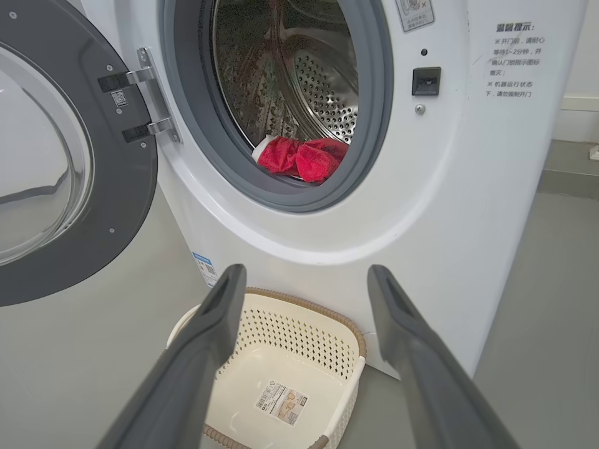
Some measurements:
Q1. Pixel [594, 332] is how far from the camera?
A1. 472 mm

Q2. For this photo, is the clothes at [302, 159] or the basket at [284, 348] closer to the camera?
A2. the clothes

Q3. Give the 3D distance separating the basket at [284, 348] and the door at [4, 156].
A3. 501 mm

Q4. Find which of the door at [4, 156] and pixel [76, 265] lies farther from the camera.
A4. pixel [76, 265]

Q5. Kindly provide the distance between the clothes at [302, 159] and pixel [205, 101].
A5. 173 mm

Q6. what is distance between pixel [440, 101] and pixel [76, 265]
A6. 543 mm

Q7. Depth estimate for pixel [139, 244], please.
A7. 956 mm

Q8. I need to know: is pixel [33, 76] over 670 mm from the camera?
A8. no

